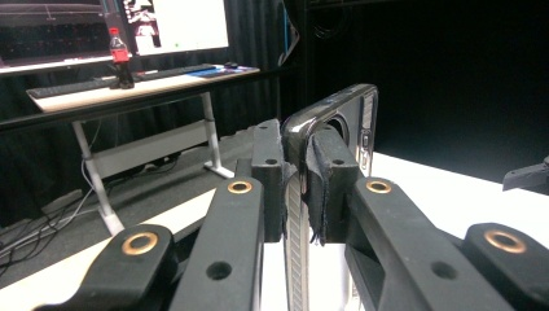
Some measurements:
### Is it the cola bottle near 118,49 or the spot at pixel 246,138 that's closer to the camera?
the cola bottle near 118,49

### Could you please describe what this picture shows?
A black two-fingered gripper is holding a thin, shiny-edged object that looks like a phone or phone case above a white surface, with a desk holding a red-labelled bottle and a screen in the background.

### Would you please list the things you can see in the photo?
I can see a black gripper, a thin shiny-edged object in its jaws, a white surface, a desk, a bottle with a red label, a keyboard, a screen, dark curtains and some cables on the floor.

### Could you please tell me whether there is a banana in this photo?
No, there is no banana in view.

